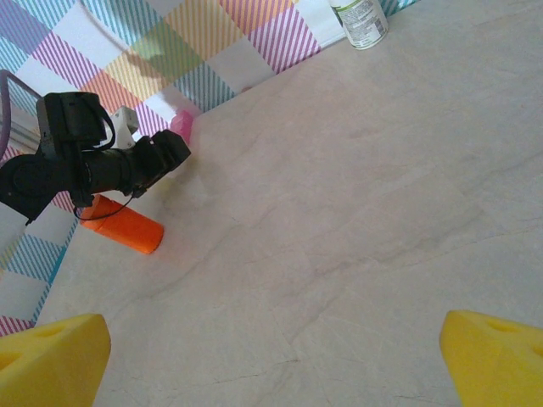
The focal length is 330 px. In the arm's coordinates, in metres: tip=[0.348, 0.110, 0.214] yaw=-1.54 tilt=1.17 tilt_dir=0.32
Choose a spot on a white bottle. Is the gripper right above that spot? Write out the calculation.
White bottle: at (361, 21)
Spot straight below the gripper: (441, 395)
Error right in the image ≈ 0.036 m (measured in the arm's xy plane; from this camera angle, the point appears left of the landing spot)
Error up in the image ≈ 0.392 m
Image right, in the arm's axes = (cos(yaw), sin(yaw)) = (cos(-1.54), sin(-1.54)) = (0.031, -1.000)
Image up, in the arm's axes = (-sin(yaw), cos(yaw)) = (1.000, 0.031)
Move = error right · image right + error up · image up = 0.036 · (0.031, -1.000) + 0.392 · (1.000, 0.031) = (0.393, -0.024) m
Target = tip + move = (0.348, 0.110) + (0.393, -0.024) = (0.741, 0.086) m
Length of the move = √(0.393² + (-0.024)²) = 0.394 m
Lined up (within 0.02 m)? 0.394 ≥ 0.02, so no
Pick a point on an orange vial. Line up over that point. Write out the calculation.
Orange vial: at (123, 226)
Spot straight below the gripper: (441, 395)
Error right in the image ≈ -0.350 m
Error up in the image ≈ 0.232 m
Image right, in the arm's axes = (cos(yaw), sin(yaw)) = (cos(-1.54), sin(-1.54)) = (0.031, -1.000)
Image up, in the arm's axes = (-sin(yaw), cos(yaw)) = (1.000, 0.031)
Move = error right · image right + error up · image up = -0.350 · (0.031, -1.000) + 0.232 · (1.000, 0.031) = (0.221, 0.357) m
Target = tip + move = (0.348, 0.110) + (0.221, 0.357) = (0.569, 0.467) m
Length of the move = √(0.221² + 0.357²) = 0.420 m
Lined up before moving (within 0.02 m)? 0.420 ≥ 0.02, so no
